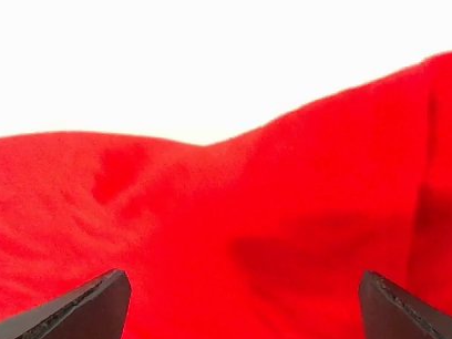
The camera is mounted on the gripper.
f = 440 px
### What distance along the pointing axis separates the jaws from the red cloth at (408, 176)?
Estimated 1.9 inches.

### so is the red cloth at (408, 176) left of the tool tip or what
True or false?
false

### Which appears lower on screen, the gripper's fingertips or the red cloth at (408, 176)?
In the photo, the gripper's fingertips appear lower than the red cloth at (408, 176).

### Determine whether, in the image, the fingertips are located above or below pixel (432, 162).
In the image, the fingertips are below pixel (432, 162).

